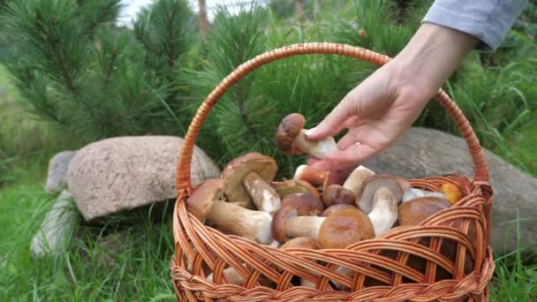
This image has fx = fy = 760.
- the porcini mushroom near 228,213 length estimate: 11.2 cm
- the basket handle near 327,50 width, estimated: 31.1 cm
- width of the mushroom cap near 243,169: 7.3 cm
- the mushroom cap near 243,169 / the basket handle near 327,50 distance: 20.0 cm
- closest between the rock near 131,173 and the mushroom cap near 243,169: The mushroom cap
